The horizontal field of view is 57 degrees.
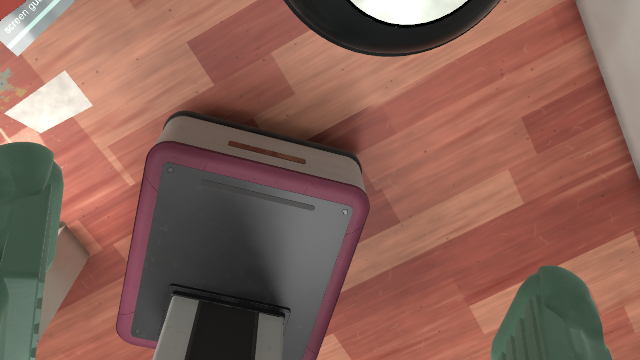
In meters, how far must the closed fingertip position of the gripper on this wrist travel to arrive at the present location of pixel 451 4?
0.588

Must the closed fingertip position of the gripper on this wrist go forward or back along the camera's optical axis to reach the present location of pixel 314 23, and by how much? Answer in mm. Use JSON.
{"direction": "forward", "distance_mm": 565}

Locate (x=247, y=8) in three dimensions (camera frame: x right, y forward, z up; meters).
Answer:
(-0.135, 1.103, 0.319)

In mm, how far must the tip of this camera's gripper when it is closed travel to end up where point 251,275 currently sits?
945

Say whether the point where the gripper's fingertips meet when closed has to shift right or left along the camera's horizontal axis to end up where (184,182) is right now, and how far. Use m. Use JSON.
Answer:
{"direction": "left", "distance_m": 0.218}

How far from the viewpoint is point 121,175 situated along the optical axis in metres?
1.232

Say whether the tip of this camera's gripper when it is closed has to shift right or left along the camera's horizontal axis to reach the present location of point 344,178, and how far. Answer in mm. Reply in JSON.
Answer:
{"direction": "right", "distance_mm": 48}

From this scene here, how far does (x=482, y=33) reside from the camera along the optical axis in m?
1.139

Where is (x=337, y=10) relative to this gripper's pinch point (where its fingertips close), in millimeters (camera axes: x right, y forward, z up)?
(25, 535, 209)

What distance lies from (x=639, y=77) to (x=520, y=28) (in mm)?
233

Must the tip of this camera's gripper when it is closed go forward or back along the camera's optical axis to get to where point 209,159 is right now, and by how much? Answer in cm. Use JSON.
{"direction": "forward", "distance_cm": 83.6}

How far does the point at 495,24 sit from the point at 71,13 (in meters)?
0.794

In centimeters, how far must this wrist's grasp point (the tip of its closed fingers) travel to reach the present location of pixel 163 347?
86.3

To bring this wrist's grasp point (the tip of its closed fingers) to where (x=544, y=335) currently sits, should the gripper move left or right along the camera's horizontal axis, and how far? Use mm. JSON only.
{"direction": "right", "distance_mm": 49}

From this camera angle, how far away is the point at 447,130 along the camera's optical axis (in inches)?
47.96

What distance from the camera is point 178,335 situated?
961 mm

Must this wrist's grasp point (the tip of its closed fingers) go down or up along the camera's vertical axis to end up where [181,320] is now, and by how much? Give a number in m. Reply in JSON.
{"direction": "down", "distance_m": 0.217}

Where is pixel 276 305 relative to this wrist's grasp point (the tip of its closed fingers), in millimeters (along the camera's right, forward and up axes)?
(-74, 953, -211)

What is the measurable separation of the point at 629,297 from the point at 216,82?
42.43 inches

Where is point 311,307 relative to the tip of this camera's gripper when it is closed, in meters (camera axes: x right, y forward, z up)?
(-0.010, 0.959, -0.217)
